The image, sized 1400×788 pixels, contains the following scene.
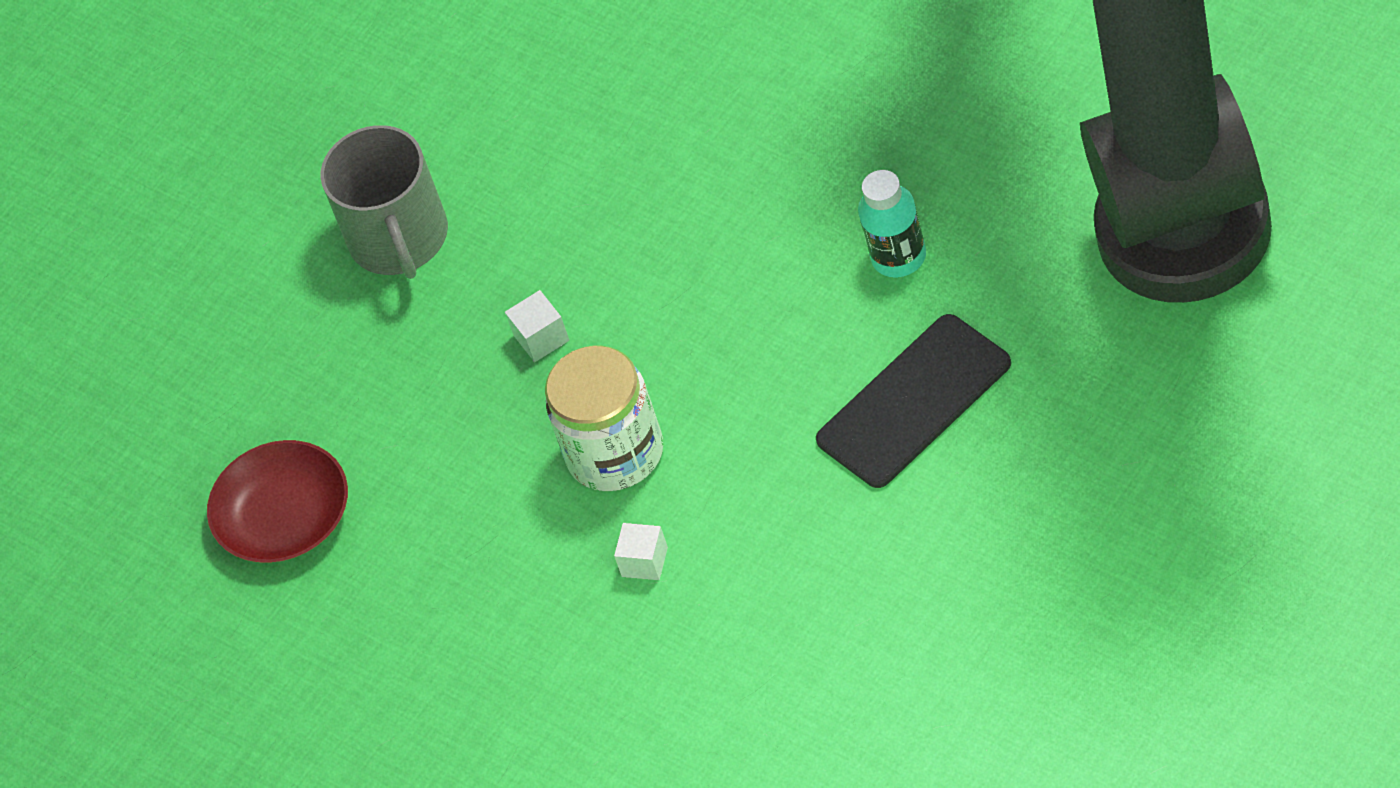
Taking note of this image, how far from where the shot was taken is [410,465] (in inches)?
162.25

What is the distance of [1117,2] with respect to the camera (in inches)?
148.46

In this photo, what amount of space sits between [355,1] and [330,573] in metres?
0.584

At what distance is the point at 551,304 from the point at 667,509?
0.765 ft

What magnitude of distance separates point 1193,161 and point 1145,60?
6.24 inches

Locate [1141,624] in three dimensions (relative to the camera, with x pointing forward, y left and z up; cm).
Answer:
(391.3, -33.8, -17.7)

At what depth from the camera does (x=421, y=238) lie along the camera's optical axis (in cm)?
420.9

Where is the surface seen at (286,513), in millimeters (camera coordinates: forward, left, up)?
(4112, 333, -96)

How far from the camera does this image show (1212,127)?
12.969 feet

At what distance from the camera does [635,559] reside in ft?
13.110

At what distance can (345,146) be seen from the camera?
421.0 centimetres

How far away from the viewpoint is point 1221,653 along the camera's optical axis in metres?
3.885

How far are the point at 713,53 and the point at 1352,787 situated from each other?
2.956ft

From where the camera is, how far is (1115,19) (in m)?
3.794
